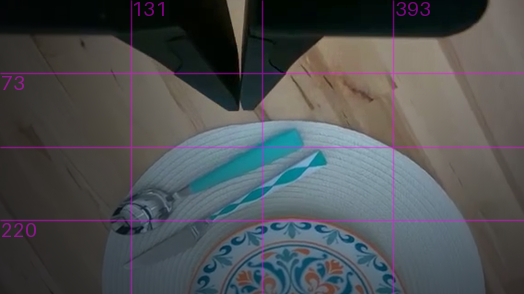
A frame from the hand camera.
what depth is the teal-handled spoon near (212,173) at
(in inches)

10.5 in

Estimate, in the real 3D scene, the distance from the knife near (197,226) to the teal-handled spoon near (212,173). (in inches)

2.2 in

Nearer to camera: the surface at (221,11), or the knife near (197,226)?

The surface at (221,11)

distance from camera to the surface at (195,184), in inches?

10.6 in

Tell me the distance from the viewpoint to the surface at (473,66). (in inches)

9.3 in

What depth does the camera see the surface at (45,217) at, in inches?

12.1 in

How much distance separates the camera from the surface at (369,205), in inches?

10.3 in

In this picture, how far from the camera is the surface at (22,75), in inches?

11.3 in

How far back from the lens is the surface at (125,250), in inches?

11.8 in

